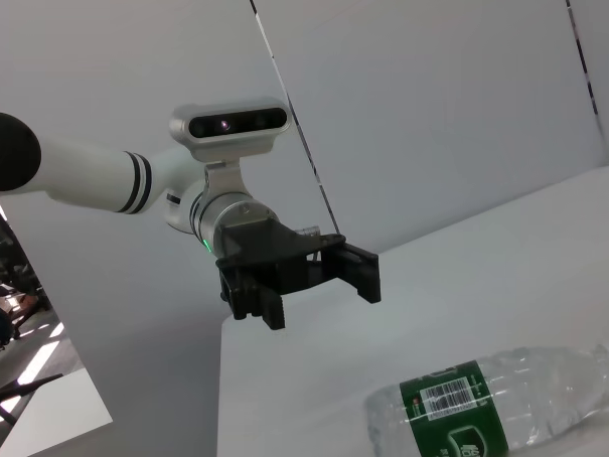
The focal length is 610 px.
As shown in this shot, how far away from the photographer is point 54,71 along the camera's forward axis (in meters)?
0.797

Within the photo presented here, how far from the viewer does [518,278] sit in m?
0.644

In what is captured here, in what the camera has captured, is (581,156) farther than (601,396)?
Yes

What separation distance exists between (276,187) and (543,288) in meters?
0.402

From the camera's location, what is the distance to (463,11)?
2.704 feet

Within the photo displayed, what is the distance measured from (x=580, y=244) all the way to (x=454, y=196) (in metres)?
0.246

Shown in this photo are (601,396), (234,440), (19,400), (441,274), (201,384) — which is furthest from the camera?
(19,400)

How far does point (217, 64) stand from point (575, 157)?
1.724ft

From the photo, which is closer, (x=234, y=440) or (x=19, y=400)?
(x=234, y=440)

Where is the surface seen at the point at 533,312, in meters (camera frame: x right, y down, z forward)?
(0.210, 0.077, 0.563)

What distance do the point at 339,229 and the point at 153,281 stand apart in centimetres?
27.8

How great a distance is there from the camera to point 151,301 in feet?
2.888

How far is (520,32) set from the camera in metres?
0.836

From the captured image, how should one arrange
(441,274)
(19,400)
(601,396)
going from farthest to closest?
(19,400)
(441,274)
(601,396)

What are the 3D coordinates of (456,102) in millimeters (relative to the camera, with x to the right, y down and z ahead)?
(213, -177, 857)

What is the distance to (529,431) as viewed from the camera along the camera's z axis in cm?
38.5

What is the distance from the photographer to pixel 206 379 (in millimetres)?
918

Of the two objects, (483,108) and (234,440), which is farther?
(483,108)

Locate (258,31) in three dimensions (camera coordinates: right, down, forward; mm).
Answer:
(-61, -260, 812)

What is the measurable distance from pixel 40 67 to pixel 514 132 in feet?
2.121

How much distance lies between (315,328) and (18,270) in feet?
10.725

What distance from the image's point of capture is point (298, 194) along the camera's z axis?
0.876 m

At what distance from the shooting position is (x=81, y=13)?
0.782 m
